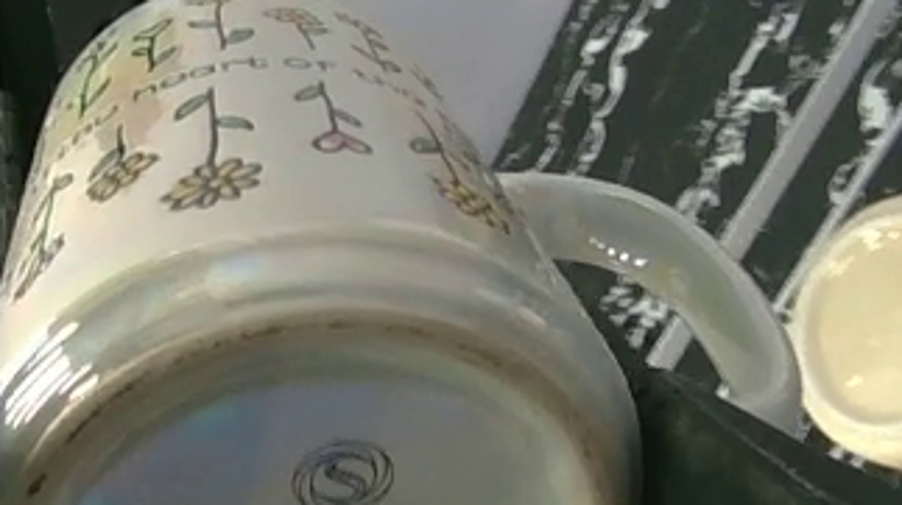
Is the cream mug at <300, 464> less than 18 millimeters from the gripper's fingertips?
No.
